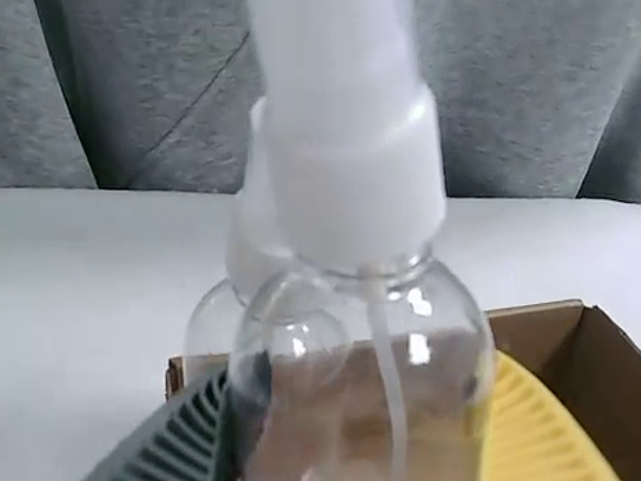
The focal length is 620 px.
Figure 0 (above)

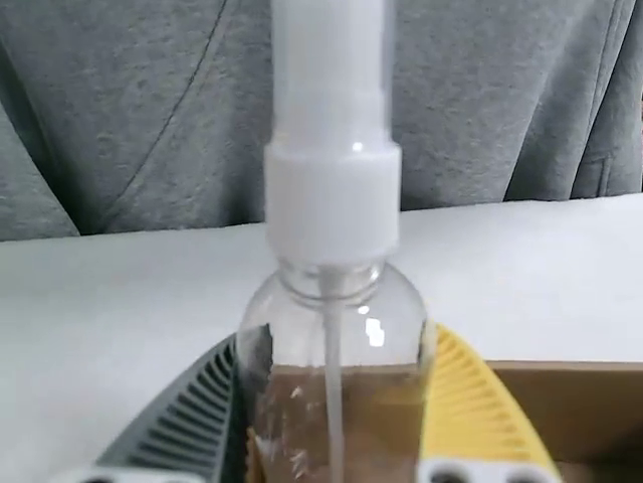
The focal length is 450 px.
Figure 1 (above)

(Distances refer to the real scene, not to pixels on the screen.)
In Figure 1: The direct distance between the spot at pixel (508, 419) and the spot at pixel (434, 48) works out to 23 cm.
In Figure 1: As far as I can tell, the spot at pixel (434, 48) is 27 cm from the camera.
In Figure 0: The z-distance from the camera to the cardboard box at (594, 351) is 24 cm.
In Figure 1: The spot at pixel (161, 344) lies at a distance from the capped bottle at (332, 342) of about 18 cm.
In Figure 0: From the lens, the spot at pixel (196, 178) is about 40 cm away.
